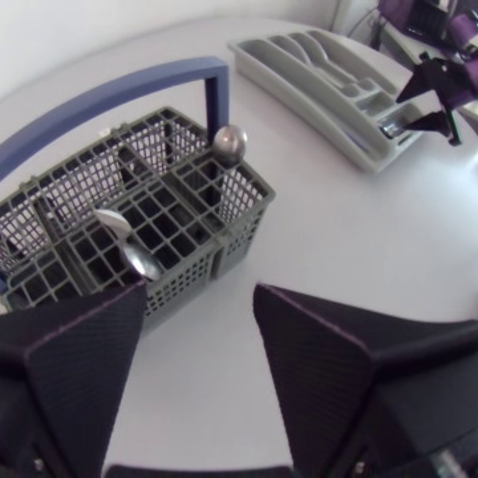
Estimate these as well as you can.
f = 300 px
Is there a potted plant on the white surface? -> No, there is no potted plant on the white surface.
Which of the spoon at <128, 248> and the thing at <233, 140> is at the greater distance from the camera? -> As for the spoon at <128, 248> and the thing at <233, 140>, the farther away is the thing at <233, 140>.
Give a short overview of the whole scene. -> A grey gridded basket with a blue handle sits on a white surface, holding some metal cutlery. Farther back is a grey compartment tray with utensils, with a dark gripper beside it. Two dark gripper fingers fill the foreground.
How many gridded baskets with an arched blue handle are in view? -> There is one gridded basket with an arched blue handle.
